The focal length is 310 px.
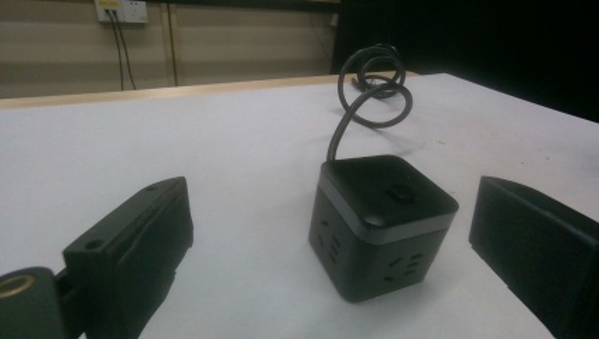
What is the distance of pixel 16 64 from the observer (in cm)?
106.1

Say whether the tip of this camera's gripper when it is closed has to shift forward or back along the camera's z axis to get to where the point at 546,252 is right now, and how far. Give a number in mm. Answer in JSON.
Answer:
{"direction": "back", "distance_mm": 44}

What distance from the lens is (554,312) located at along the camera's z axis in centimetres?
6.7

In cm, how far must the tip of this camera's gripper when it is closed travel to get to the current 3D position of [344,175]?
5.6

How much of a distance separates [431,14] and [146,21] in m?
1.07

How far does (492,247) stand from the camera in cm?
8.5

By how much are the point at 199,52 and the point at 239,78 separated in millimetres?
230

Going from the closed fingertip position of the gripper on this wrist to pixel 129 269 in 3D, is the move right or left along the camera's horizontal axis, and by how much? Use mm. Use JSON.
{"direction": "left", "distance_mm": 44}

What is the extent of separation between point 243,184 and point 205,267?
0.282ft

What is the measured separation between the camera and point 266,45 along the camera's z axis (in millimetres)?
1534

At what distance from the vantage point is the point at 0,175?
0.734ft

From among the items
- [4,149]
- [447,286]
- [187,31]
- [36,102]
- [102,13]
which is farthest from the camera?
[187,31]

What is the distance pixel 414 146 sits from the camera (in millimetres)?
347

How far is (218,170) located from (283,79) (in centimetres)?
32.7

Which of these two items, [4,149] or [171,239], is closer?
[171,239]

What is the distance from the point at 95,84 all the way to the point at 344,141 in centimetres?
127.8

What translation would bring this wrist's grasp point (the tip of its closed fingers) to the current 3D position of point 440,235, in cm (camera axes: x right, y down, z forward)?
(6.4, 2.7, 4.7)

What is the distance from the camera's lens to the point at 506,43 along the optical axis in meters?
0.84

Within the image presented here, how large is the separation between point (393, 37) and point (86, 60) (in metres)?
1.21

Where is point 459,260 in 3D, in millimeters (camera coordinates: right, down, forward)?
(108, 61, 206)

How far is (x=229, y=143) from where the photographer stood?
30.5 centimetres

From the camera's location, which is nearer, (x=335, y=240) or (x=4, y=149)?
(x=335, y=240)

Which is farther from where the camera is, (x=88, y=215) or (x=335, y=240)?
(x=88, y=215)

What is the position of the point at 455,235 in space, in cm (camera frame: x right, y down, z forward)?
(11.6, 4.9, 22.7)

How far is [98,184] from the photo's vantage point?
9.02 inches

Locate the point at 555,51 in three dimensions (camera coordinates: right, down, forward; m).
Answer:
(0.622, -0.287, 0.739)

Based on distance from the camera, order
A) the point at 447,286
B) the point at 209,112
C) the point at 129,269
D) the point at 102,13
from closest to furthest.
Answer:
the point at 129,269
the point at 447,286
the point at 209,112
the point at 102,13
